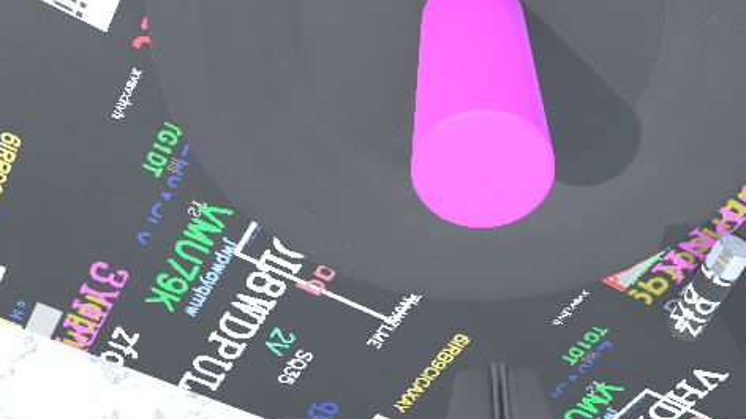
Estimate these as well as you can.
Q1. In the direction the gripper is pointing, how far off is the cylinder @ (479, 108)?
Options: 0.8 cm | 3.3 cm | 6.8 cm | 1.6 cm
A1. 6.8 cm

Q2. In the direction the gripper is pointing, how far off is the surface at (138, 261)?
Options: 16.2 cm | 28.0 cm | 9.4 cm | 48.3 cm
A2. 16.2 cm

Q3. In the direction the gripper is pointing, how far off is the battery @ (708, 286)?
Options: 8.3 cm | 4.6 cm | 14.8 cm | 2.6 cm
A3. 14.8 cm

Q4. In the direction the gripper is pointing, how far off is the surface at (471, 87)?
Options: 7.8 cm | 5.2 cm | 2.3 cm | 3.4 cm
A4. 7.8 cm

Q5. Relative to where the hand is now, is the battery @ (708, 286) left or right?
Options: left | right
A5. right

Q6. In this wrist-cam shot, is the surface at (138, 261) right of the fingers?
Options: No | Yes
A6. No

